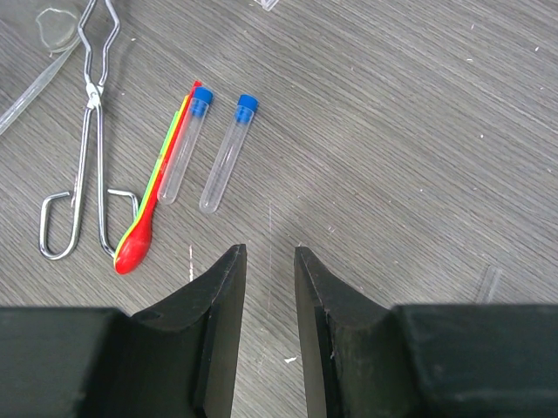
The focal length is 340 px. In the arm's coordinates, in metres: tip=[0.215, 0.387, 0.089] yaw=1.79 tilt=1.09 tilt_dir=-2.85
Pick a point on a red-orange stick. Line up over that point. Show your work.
Red-orange stick: pixel (139, 235)
Where the gripper would land: (285, 264)
Gap right in the picture ≈ -0.096 m
Gap up in the picture ≈ 0.018 m
Picture right, in the arm's axes = (cos(yaw), sin(yaw)) = (cos(1.79), sin(1.79)) = (-0.217, 0.976)
Picture up, in the arm's axes = (-sin(yaw), cos(yaw)) = (-0.976, -0.217)
Move = gap right × picture right + gap up × picture up = -0.096 × (-0.217, 0.976) + 0.018 × (-0.976, -0.217) = (0.003, -0.098) m
New position = tip + move = (0.215, 0.387) + (0.003, -0.098) = (0.218, 0.289) m
Distance to move = √(0.003² + (-0.098)²) = 0.098 m
Already lined up (within 0.02 m)? 0.098 ≥ 0.02, so no
